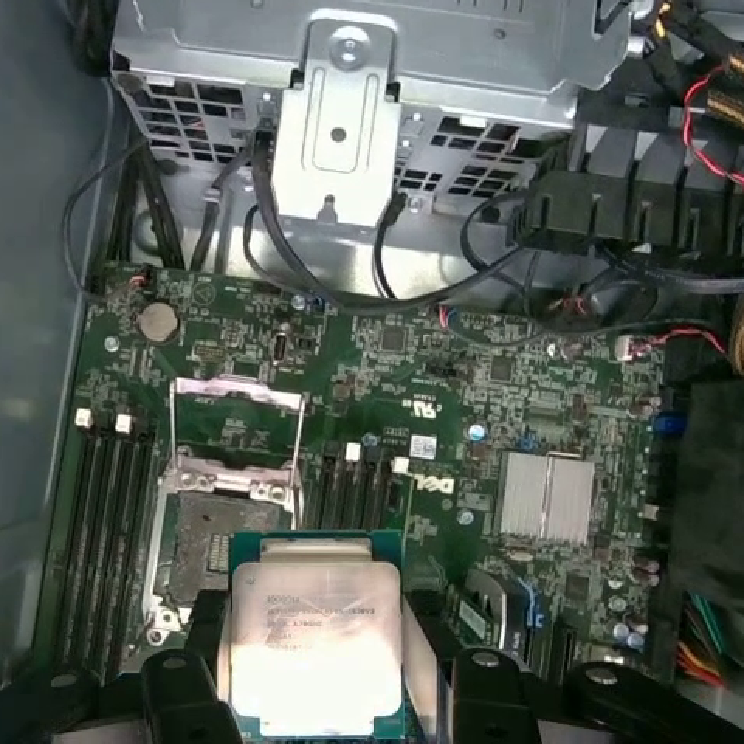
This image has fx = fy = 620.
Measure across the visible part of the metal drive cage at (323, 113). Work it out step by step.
Actual size ~ 19.4 cm
Edges: (134, 113), (574, 113)
Size in pixels = 574 - 134 = 440 px
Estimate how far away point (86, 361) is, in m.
0.323
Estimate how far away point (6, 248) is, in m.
0.234
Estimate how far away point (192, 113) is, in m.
0.284
